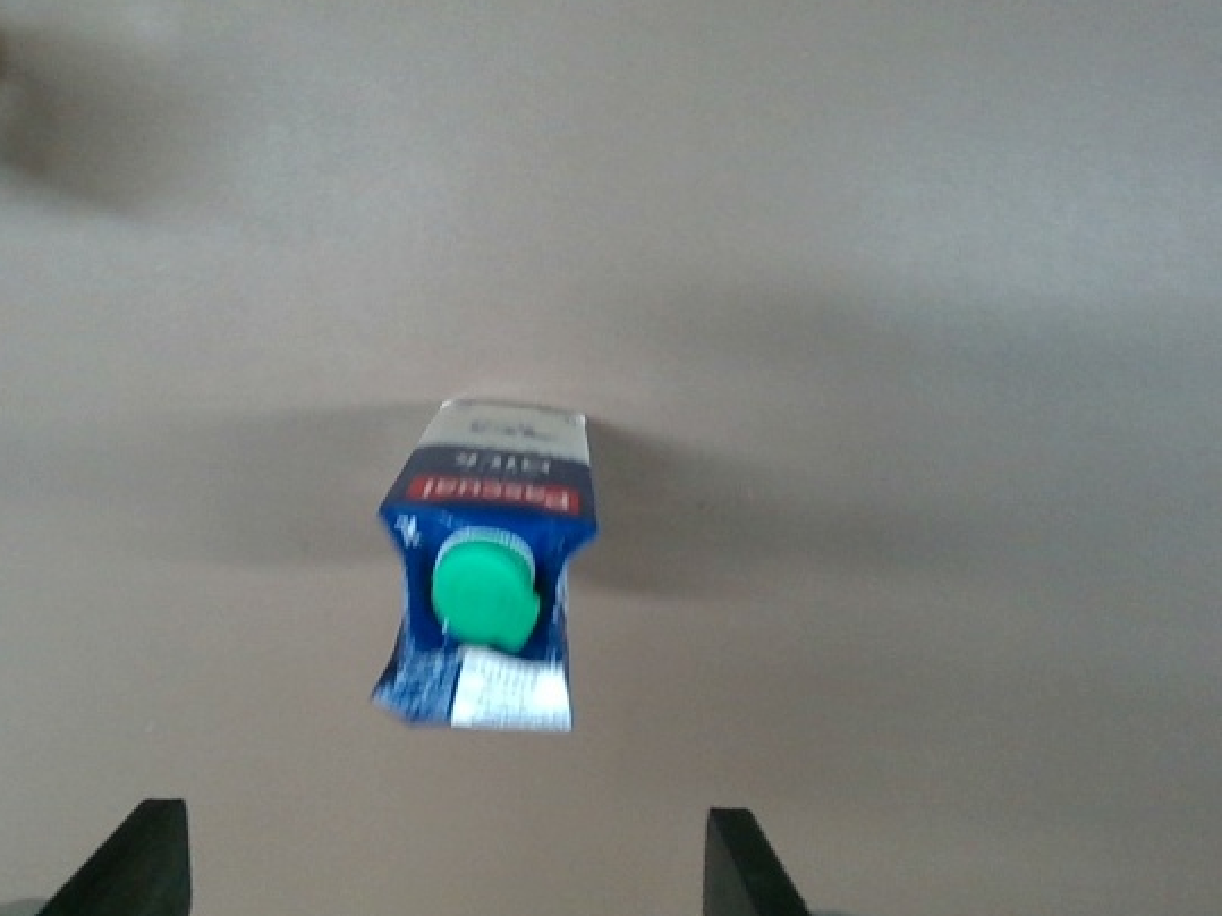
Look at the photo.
**Would the green cap at (x=484, y=595) go between two walls 2 in apart? Return a boolean.**
True

